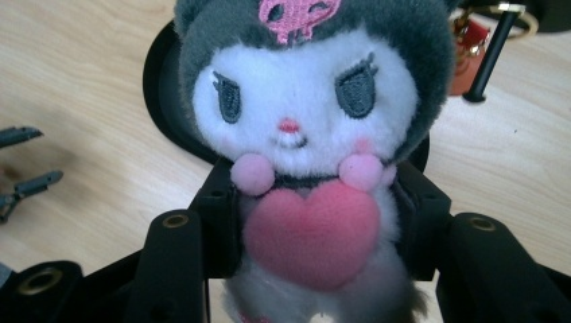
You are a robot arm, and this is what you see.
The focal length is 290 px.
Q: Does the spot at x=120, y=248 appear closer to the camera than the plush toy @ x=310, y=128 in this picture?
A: Nope
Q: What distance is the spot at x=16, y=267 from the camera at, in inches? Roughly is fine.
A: 14 inches
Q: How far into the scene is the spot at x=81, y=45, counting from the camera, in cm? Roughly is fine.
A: 34 centimeters
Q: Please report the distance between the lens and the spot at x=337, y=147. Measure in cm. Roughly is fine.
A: 7 centimeters
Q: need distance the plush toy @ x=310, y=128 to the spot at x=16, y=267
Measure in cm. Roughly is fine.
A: 46 centimeters
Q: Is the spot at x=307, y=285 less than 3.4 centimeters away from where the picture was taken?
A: Nope
